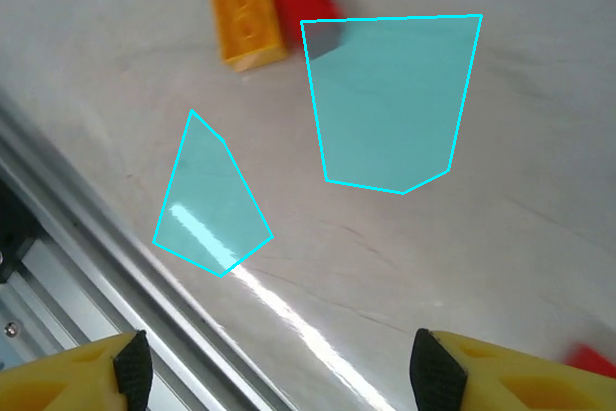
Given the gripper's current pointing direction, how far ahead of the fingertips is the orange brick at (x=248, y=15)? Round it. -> 16cm.
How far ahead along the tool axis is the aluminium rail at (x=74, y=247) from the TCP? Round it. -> 16cm.
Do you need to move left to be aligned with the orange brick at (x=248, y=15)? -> Yes.
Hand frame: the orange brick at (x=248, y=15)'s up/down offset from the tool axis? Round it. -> Up: 6cm.
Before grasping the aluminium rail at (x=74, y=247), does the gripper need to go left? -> Yes.
